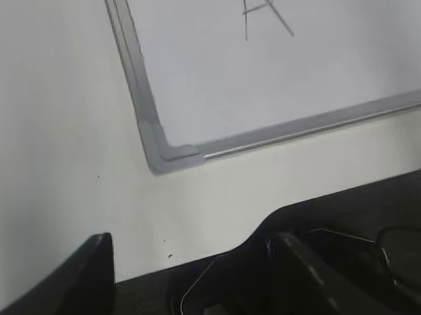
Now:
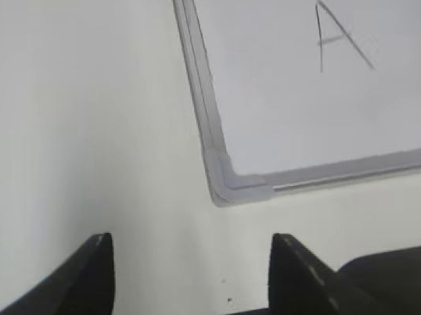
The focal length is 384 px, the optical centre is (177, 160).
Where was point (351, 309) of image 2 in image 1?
on the gripper
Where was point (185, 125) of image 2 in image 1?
[119, 99]
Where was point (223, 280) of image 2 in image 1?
[163, 241]
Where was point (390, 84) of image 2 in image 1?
[306, 51]
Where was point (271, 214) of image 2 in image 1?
[203, 179]
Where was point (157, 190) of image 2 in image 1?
[98, 164]
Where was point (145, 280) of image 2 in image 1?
hidden
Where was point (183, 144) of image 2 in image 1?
[119, 118]
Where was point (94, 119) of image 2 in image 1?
[27, 97]
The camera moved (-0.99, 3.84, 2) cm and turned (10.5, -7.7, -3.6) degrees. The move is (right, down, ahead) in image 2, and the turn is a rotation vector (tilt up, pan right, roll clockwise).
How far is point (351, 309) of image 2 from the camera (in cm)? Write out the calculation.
Match in image 1: it moves with the camera, so can't triangulate
Estimated depth ≈ 7.6 cm
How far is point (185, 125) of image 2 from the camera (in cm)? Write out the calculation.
Match in image 1: (119, 99)
Lens distortion: small
With the camera's turn undone = (119, 99) rotated by (-10.5, 7.7, 3.6) degrees = (173, 168)
Disparity in y = 168 - 125 = 43 px
Pixels from centre = 168 - 160 = 8 px
Depth = (focal length × move down - pixels from centre × move ahead) / disparity = (384 × 3.84 - 8 × 2) / 43 = (1474.56 - 16) / 43 = 1458.56 / 43 = 33.9 cm
